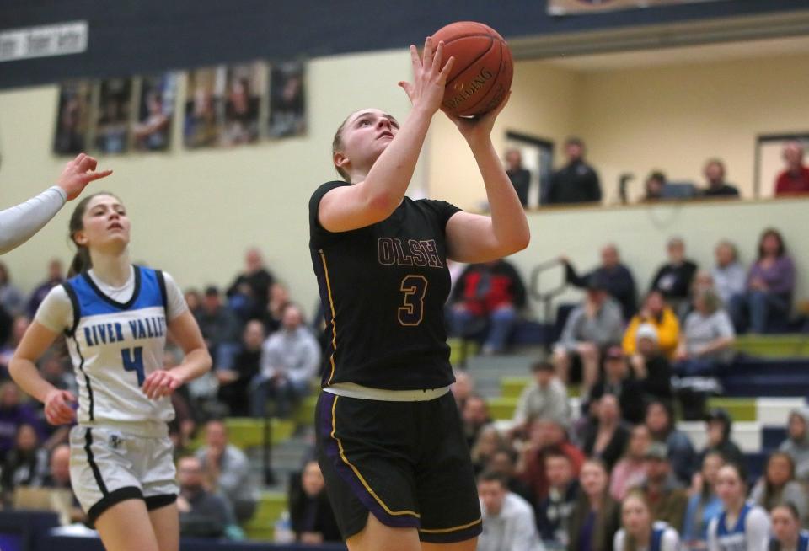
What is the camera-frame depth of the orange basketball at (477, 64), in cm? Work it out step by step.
Edges: (472, 21), (472, 117)
True span across the view: about 30.3 cm
Span in pixels = 117 - 21 = 96 px
Focal length: about 1330 px
Distance from the camera = focal length * true span / span in pixels = 1330 * 30.3 / 96 = 419.8 cm
